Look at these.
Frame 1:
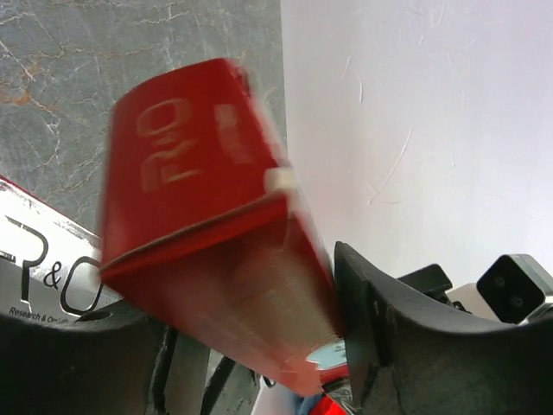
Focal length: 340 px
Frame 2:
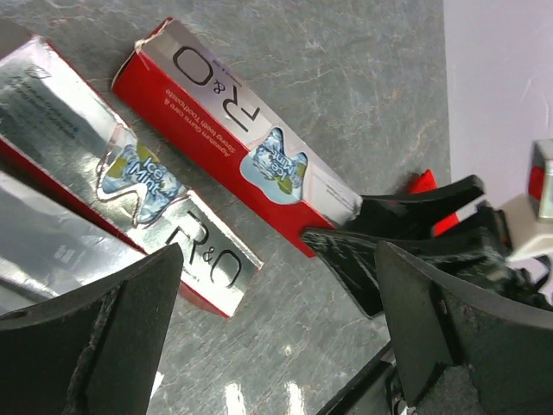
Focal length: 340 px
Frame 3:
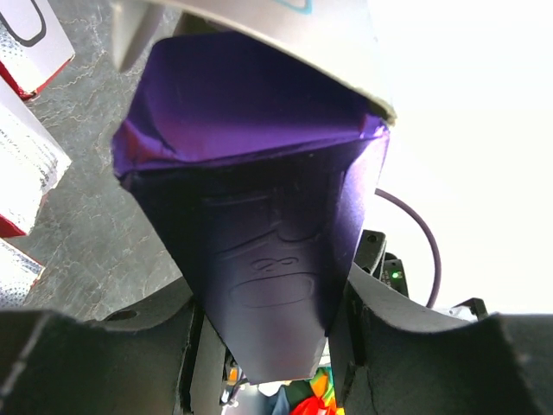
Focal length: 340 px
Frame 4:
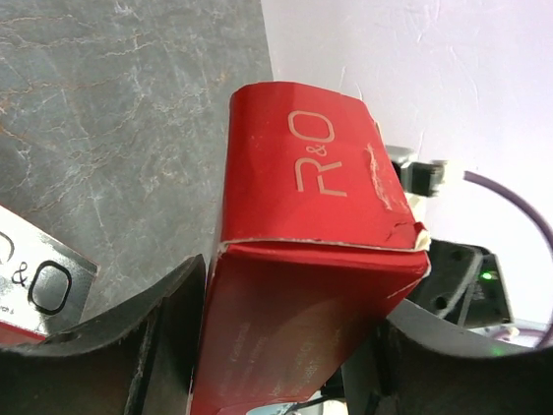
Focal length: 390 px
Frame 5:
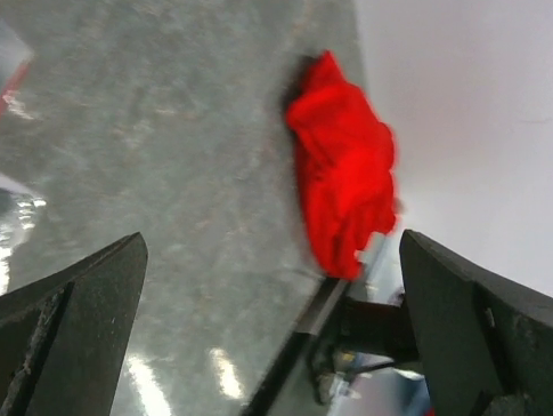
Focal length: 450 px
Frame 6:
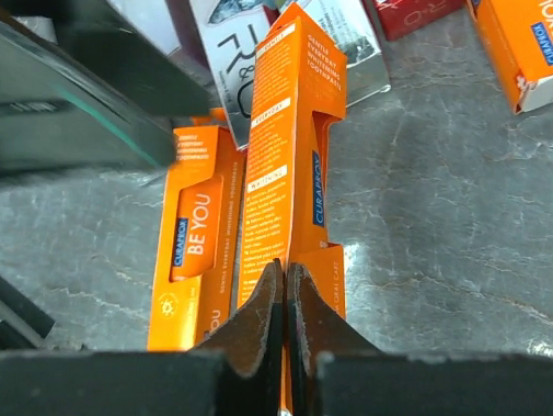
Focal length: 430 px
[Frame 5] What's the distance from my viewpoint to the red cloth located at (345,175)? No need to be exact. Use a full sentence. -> Looking through the camera, the red cloth located at (345,175) is about 18 inches away.
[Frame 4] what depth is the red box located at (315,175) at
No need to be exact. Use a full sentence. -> In camera coordinates, the red box located at (315,175) has a depth of 3 inches.
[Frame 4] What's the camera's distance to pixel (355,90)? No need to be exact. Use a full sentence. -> The estimated depth of pixel (355,90) from the camera is 31 inches.
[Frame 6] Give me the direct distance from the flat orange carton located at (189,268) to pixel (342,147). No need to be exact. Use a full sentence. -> distance from the flat orange carton located at (189,268) to pixel (342,147) is roughly 5 inches
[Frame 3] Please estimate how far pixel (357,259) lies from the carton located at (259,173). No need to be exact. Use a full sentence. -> The estimated distance from the carton located at (259,173) to pixel (357,259) is 9 inches.
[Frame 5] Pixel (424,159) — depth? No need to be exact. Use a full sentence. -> The distance from the camera to pixel (424,159) is 29 inches.
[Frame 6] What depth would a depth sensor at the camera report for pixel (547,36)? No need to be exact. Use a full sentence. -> Seen from the camera, pixel (547,36) lies at a depth of 8 inches.
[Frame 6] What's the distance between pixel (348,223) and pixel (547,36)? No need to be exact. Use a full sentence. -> Between pixel (348,223) and pixel (547,36), the distance is 5 inches.
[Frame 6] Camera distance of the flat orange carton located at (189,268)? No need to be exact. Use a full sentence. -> The range from the camera to the flat orange carton located at (189,268) is 11 inches.
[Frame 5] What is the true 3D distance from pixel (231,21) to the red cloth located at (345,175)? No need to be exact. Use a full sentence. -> distance from pixel (231,21) to the red cloth located at (345,175) is roughly 8 inches
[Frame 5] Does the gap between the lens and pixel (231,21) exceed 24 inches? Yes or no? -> no
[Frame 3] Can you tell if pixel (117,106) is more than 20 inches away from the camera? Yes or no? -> no
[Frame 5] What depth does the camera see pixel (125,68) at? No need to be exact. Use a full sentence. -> Seen from the camera, pixel (125,68) lies at a depth of 10 inches.
